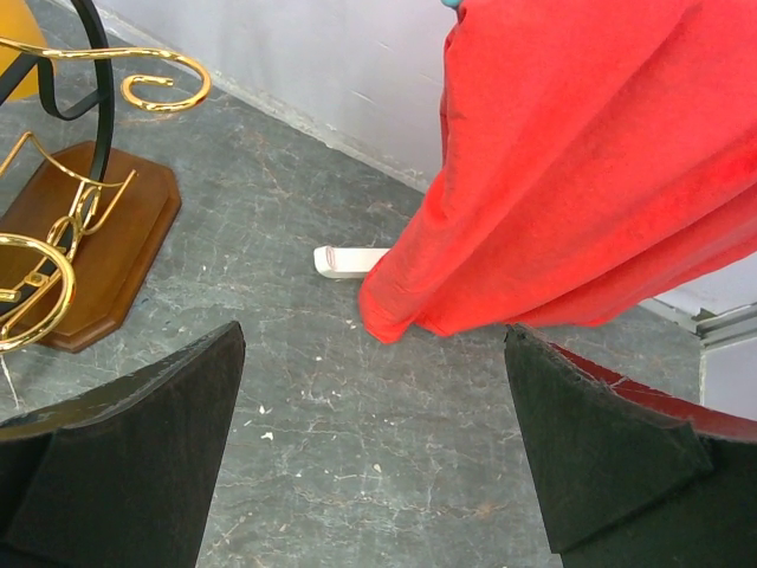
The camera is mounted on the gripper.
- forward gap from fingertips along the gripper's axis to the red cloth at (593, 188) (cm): 16.4
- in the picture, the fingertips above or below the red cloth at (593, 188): below
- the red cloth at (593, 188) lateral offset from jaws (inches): right by 5.8
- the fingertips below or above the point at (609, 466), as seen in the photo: above
